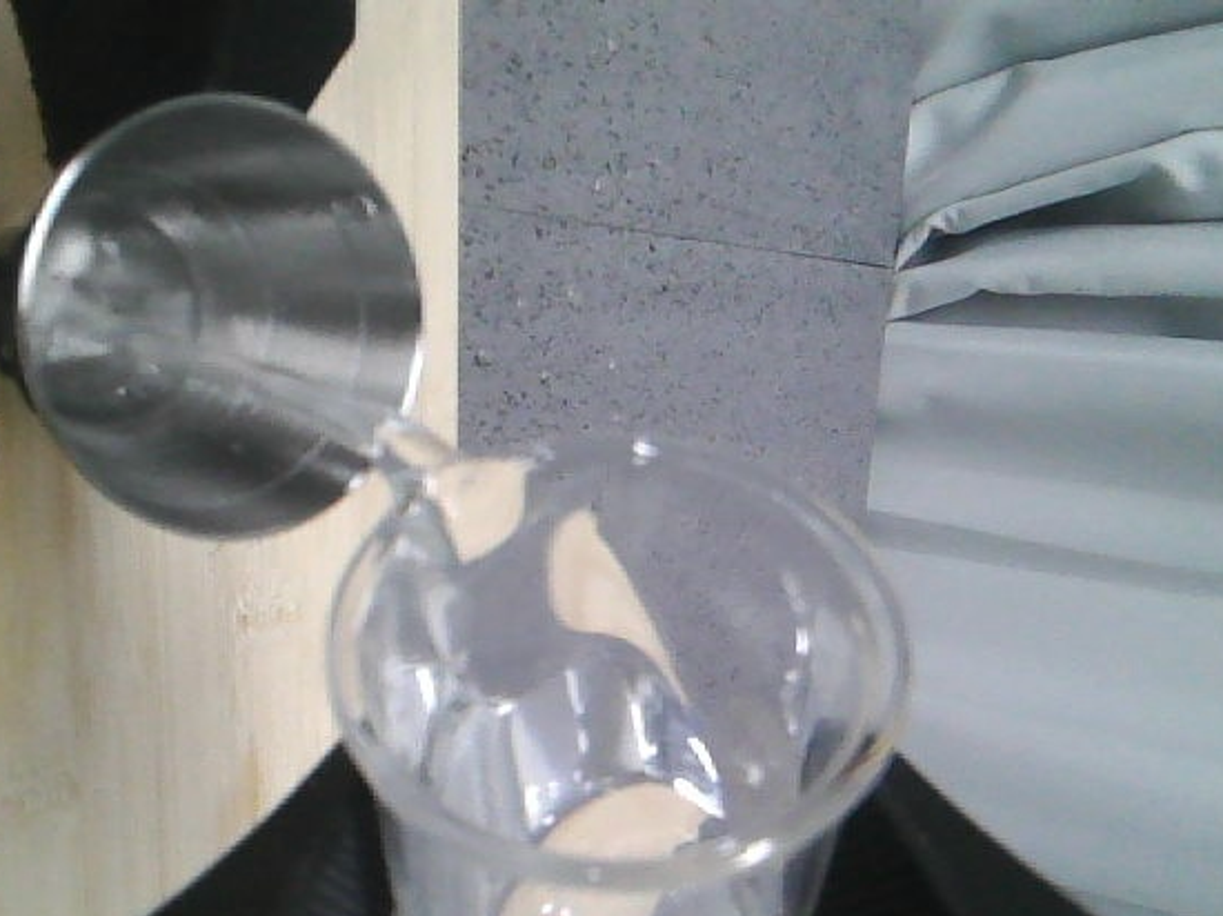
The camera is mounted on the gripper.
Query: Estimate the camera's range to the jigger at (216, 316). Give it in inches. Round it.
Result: 5 in
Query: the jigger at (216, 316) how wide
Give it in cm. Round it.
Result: 4 cm
